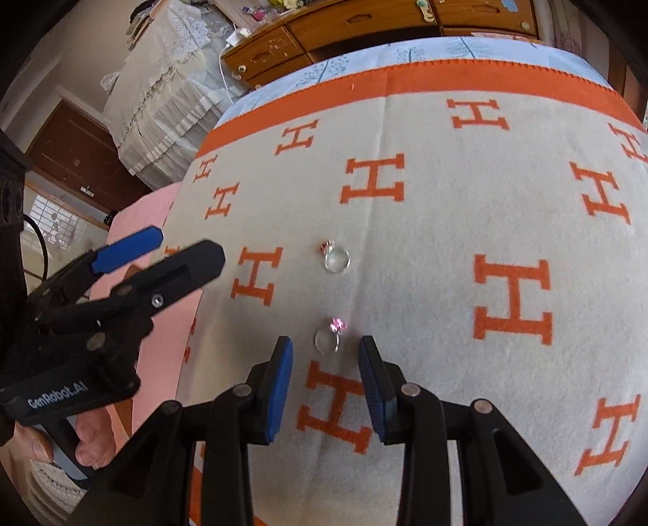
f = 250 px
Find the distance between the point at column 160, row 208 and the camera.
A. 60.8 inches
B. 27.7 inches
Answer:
B
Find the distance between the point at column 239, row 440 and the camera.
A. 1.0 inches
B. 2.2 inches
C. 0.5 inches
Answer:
B
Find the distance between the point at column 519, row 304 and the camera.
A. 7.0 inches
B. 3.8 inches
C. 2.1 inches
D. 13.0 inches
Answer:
B
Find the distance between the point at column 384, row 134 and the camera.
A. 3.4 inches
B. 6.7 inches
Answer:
B
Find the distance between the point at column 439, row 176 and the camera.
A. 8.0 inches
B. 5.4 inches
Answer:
B
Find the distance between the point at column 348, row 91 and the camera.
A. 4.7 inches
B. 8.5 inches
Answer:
B
